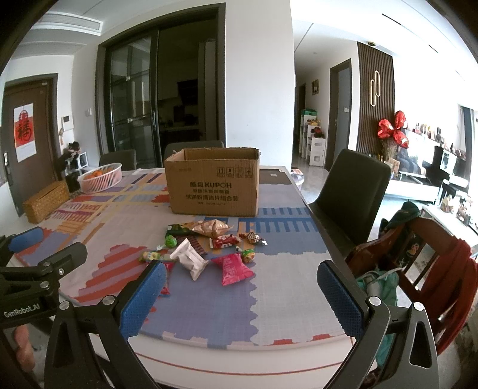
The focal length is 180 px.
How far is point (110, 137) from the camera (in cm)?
168.3
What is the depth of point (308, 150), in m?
3.673
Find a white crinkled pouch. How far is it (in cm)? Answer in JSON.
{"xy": [190, 259], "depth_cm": 29.9}
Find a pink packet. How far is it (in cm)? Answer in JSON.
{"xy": [234, 269], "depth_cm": 28.7}
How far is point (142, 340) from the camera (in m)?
0.179
